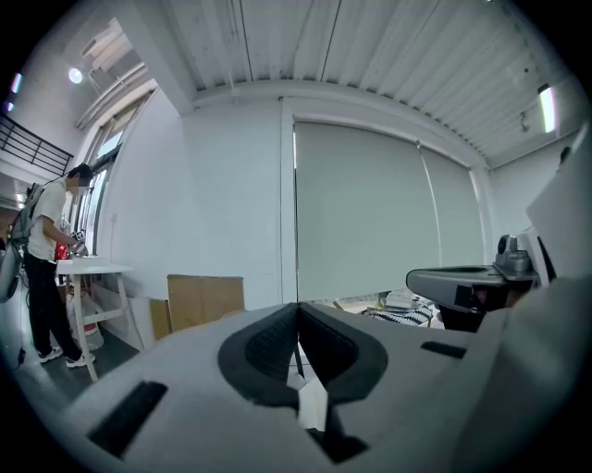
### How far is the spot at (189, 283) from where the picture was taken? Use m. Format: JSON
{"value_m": 0.817}

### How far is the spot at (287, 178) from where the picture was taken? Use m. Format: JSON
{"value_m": 0.997}

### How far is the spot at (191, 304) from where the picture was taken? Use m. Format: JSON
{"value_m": 0.801}

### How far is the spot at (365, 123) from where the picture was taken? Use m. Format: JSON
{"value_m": 1.219}

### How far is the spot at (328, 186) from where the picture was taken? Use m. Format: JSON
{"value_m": 1.213}

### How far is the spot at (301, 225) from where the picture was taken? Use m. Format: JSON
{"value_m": 1.161}

